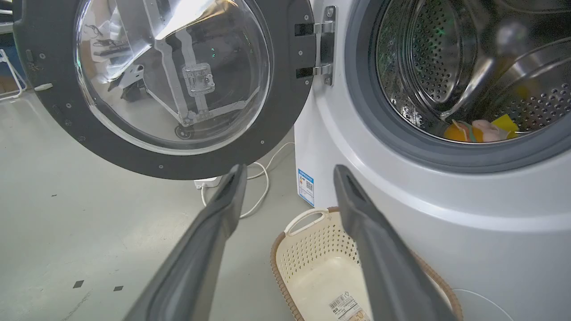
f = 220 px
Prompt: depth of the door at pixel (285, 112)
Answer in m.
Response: about 0.445 m

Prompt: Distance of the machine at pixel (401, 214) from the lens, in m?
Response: about 0.411 m

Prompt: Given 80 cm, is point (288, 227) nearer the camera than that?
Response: yes

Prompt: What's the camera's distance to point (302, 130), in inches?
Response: about 22.4 in

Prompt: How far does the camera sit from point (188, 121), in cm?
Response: about 36.3 cm

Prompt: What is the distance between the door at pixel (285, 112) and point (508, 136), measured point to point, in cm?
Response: about 46.0 cm

